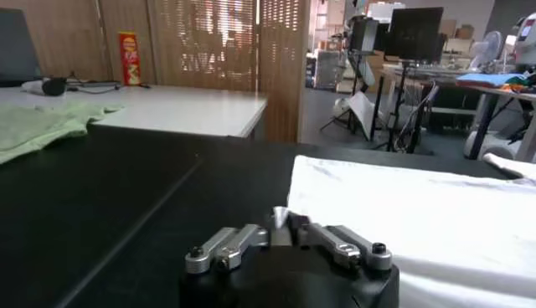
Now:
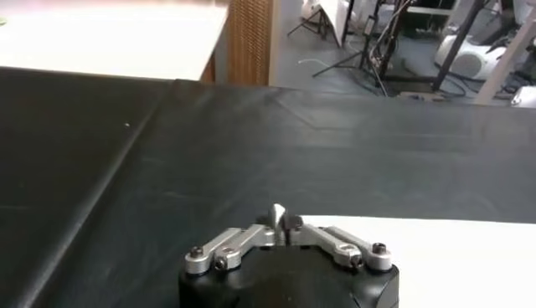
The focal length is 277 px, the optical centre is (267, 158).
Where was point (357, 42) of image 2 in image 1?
[385, 136]
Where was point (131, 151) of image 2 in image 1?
[197, 167]
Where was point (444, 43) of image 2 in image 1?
[469, 137]
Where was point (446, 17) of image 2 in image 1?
[472, 116]
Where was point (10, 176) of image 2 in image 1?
[130, 173]
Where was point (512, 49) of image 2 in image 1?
[528, 138]
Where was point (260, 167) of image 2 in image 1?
[276, 179]
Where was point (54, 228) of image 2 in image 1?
[154, 194]
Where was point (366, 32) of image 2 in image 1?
[389, 126]
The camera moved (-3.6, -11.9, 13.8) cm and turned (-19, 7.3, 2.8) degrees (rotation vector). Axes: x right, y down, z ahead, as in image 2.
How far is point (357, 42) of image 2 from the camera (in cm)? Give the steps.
Match in image 1: (385, 136)
Lens distortion: small
Corrected for the turn = (385, 136) rotated by (19, -7.3, -2.8) degrees = (350, 35)
Shift in x = 350 − 357 = -7 px, too small to triangulate
Depth by eye ≈ 293.3 cm
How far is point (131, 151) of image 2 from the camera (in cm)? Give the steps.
Match in image 1: (197, 167)
Lens distortion: small
Corrected for the turn = (197, 167) rotated by (19, -7.3, -2.8) degrees = (152, 76)
Shift in y = 76 − 151 = -75 px
Pixels from centre = 76 − 158 = -82 px
Depth = (focal length × move down − pixels from centre × move ahead) / shift = (277 × (-11.9) − (-82) × 13.8) / (-75) = (-3296.3 − (-1131.6)) / (-75) = -2164.7 / (-75) = 28.9 cm
